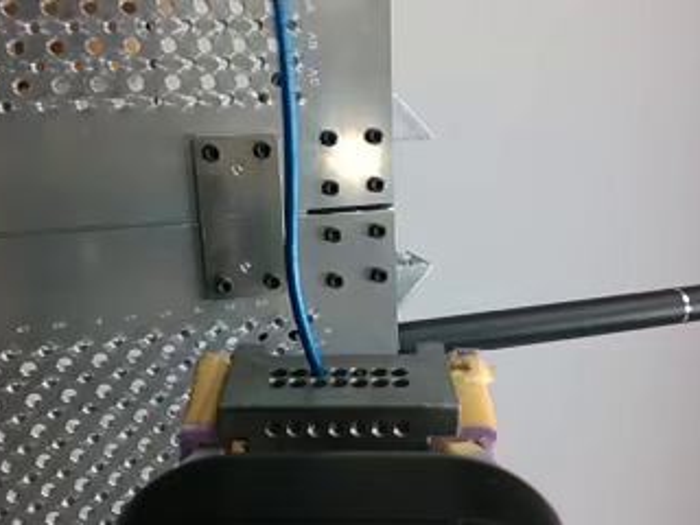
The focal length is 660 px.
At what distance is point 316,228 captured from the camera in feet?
1.38

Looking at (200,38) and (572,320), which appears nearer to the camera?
(200,38)

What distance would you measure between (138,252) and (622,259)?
14.26 inches

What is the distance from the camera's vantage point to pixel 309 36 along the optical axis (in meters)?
0.39

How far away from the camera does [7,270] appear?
0.37 m

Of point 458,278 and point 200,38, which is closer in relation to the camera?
point 200,38

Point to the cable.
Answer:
(289,165)

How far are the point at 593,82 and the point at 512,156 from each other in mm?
77

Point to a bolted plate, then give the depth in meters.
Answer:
[237,215], 0.402 meters

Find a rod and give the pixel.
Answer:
(589, 313)

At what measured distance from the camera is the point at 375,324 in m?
0.45

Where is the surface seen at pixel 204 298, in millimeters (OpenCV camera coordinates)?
(-91, 23, 410)

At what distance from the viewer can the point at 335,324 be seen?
1.438ft

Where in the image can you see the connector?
[340,414]

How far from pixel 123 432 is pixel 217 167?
17.8 centimetres

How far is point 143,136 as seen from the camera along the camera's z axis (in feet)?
1.25

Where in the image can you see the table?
(31, 436)

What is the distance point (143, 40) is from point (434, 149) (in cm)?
19.5

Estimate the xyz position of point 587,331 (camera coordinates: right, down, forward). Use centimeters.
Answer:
(18.8, 5.5, 52.7)

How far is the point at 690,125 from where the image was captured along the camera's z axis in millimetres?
500

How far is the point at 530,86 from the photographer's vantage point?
458 mm

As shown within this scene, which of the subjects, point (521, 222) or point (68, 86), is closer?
point (68, 86)
